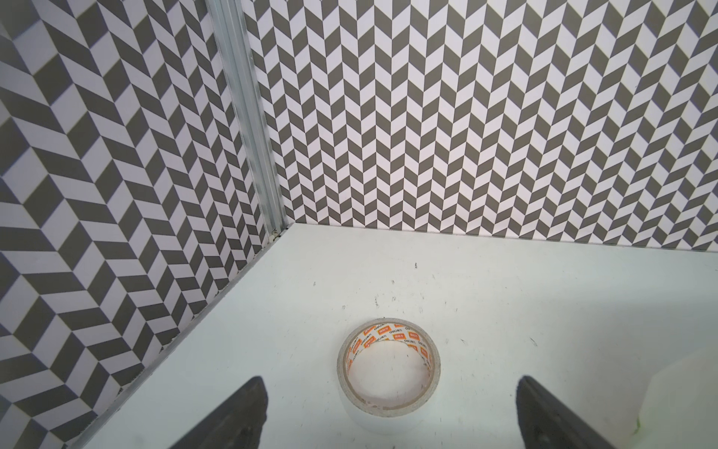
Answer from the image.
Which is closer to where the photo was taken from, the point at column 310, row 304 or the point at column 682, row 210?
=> The point at column 310, row 304
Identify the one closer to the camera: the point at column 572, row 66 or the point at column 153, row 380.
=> The point at column 153, row 380
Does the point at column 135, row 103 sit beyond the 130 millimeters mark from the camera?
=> Yes
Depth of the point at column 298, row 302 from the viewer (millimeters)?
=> Approx. 318 millimeters
